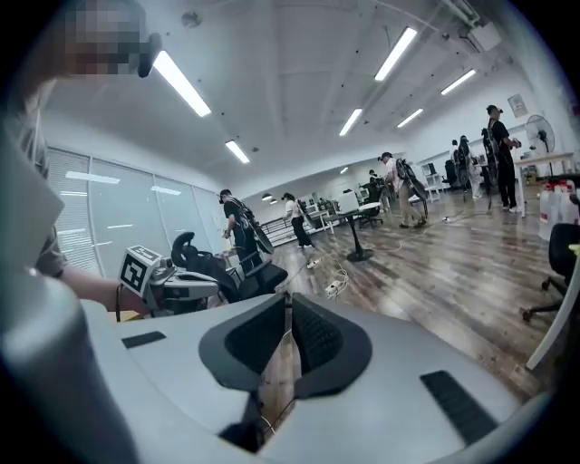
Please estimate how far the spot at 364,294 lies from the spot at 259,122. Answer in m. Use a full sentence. As the crow flies, the spot at 364,294 to the spot at 259,122 is 4.53 meters.
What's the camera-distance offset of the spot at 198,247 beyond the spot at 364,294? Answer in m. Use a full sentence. From the viewpoint, the spot at 198,247 is farther than the spot at 364,294 by approximately 1.35 meters.
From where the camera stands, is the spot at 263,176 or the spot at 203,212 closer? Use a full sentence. Of the spot at 263,176 and the spot at 203,212, nearest the camera position is the spot at 203,212.
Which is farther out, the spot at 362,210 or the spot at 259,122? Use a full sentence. In this photo, of the spot at 362,210 and the spot at 259,122, the more distant one is the spot at 259,122.
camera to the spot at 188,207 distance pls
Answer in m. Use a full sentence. In camera coordinates, the spot at 188,207 has a depth of 2.54 meters.
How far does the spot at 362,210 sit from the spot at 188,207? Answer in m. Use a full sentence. From the spot at 188,207 to the spot at 362,210 it is 3.22 meters.
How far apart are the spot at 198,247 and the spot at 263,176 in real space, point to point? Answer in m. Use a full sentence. The real-world distance between the spot at 198,247 and the spot at 263,176 is approximately 3.49 meters.
